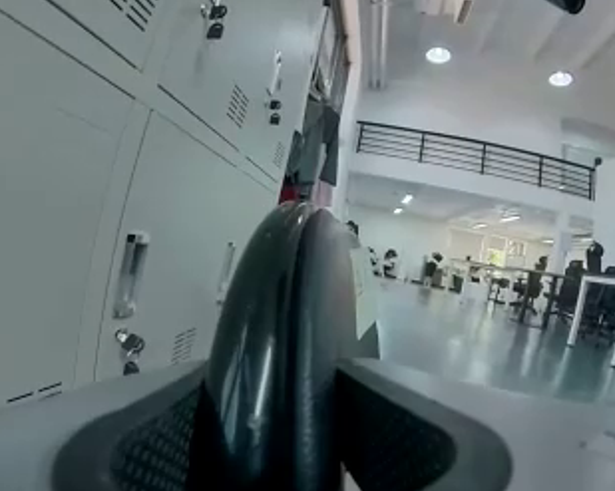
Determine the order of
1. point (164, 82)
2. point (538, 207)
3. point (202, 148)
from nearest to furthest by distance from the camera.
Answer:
point (164, 82)
point (202, 148)
point (538, 207)

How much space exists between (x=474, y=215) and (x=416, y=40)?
386.3 cm

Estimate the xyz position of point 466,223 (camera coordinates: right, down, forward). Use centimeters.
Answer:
(339.7, -41.7, 612.2)

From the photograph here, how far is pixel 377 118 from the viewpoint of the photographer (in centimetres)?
635.8

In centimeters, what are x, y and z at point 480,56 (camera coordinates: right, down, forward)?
(406.0, -416.2, 566.9)

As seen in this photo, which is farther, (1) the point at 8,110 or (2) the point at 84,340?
(2) the point at 84,340

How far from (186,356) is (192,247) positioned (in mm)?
212

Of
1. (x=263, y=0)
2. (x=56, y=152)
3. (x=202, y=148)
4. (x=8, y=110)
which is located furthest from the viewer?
(x=263, y=0)

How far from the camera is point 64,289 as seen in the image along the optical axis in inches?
9.11

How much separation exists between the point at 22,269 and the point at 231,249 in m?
0.428

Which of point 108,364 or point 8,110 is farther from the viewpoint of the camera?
point 108,364

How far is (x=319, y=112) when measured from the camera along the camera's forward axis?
1.616 meters

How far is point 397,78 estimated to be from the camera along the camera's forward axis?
20.240ft

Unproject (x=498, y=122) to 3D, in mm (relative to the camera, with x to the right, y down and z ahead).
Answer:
(4241, -2583, 5774)

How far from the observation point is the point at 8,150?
0.149 m

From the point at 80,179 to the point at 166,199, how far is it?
0.452 feet

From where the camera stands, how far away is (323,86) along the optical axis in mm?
3906

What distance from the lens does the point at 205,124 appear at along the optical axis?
0.404 metres

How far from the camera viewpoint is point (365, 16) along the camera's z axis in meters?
4.628

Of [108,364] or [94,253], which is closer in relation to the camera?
[94,253]

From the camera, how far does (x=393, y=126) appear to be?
20.520ft

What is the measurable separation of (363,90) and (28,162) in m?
7.349

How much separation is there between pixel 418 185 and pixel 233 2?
6.573 metres
